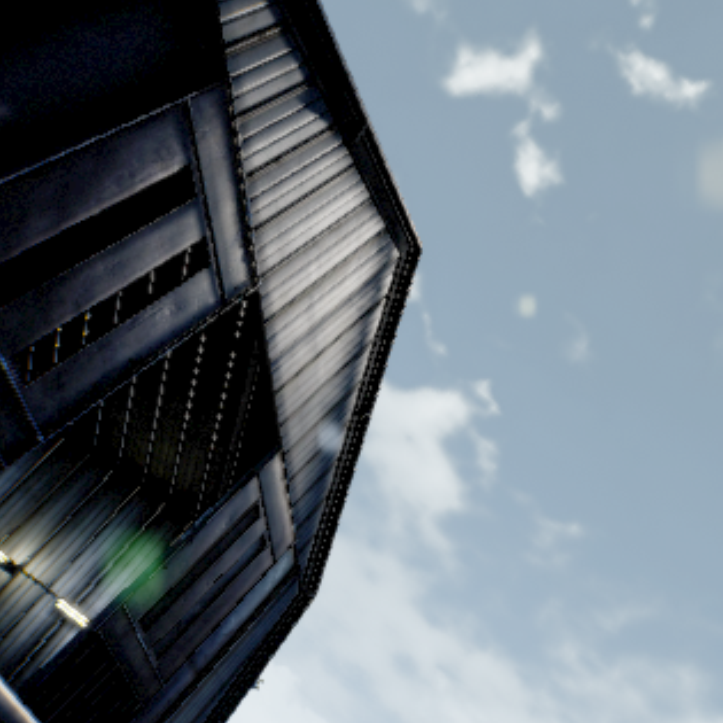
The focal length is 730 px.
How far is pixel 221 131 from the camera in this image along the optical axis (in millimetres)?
13714

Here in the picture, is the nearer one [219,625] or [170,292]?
[170,292]

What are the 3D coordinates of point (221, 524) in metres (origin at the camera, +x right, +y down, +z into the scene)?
(-3.59, 4.21, 19.50)

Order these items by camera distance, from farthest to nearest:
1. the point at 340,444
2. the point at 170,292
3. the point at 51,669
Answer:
the point at 340,444 > the point at 51,669 > the point at 170,292

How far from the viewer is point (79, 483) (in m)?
30.7

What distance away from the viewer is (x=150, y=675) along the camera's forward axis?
19.8m

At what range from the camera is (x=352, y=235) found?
1910 cm

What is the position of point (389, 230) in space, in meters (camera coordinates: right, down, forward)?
(0.77, -3.62, 20.37)

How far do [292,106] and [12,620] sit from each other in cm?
2207

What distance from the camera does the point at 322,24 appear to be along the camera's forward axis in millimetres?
14447

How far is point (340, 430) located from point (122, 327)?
1062 centimetres

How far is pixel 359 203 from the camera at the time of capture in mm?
18736

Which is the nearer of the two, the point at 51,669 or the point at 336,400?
the point at 51,669

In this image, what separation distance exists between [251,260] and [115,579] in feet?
56.0

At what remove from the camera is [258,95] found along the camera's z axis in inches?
563

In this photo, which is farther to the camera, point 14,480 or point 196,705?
point 14,480

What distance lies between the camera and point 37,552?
2918 centimetres

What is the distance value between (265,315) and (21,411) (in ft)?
19.9

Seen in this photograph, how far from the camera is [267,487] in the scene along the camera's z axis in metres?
20.7

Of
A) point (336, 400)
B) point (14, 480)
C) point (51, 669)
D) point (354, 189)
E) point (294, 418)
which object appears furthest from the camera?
point (14, 480)

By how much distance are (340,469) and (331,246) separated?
887 cm

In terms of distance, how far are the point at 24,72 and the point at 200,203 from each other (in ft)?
12.1

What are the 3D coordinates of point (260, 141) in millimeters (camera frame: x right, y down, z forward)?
(-1982, -4368, 14881)
